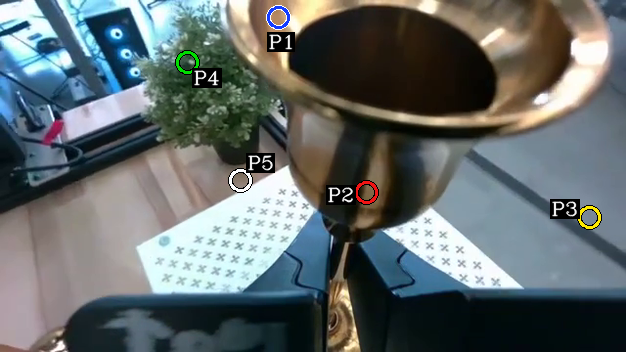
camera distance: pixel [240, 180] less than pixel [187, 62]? no
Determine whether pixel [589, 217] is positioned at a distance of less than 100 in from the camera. yes
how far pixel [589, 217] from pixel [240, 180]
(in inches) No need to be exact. roughly 63 in
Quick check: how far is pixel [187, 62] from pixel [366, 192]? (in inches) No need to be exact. roughly 13 in
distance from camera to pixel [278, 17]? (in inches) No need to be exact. roughly 3 in
